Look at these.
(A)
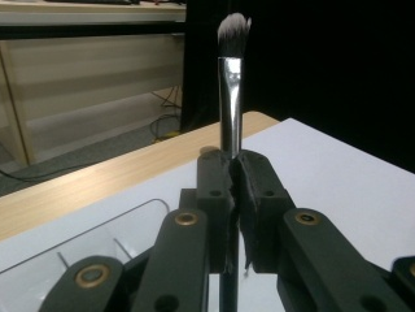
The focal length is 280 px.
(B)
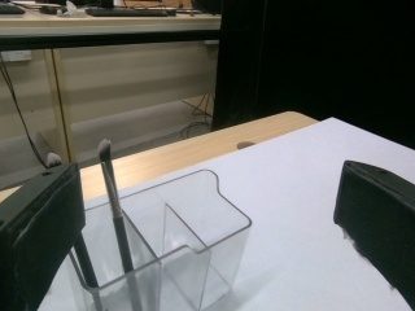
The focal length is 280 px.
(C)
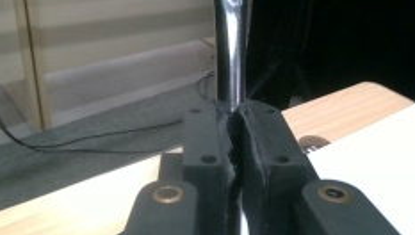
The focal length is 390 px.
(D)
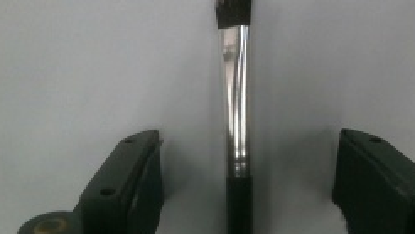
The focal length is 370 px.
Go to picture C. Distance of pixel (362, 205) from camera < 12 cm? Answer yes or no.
Yes.
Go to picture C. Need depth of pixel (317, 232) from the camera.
6.5 cm.
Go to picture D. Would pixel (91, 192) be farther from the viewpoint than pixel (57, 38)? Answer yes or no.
No.
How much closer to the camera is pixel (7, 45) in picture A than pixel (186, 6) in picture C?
55.4 cm.
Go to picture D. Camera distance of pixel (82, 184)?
10.4 cm.
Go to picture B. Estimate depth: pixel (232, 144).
55.0 cm.
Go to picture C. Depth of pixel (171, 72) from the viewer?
205.8 cm.
